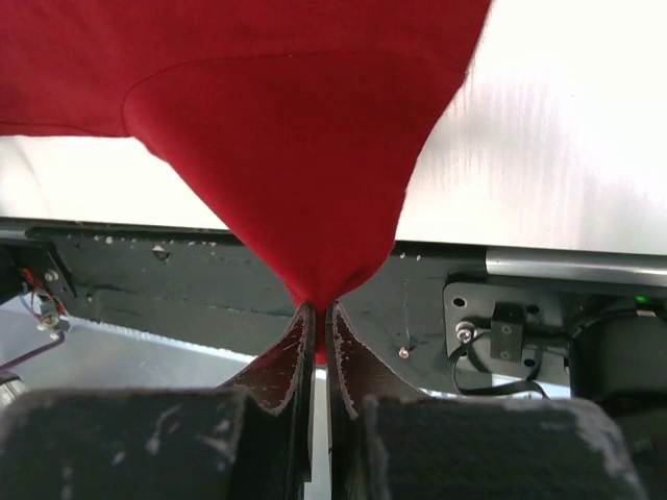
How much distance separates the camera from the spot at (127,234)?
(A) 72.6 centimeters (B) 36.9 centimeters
(B) 36.9 centimeters
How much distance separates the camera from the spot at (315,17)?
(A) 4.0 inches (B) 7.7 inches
(B) 7.7 inches
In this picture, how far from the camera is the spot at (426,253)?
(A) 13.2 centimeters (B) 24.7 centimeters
(B) 24.7 centimeters
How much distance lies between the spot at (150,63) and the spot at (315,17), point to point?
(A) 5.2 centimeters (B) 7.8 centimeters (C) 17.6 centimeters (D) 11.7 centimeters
(D) 11.7 centimeters
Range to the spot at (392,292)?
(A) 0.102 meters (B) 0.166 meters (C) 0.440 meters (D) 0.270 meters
(D) 0.270 meters
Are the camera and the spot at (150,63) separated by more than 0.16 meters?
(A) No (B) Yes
(B) Yes
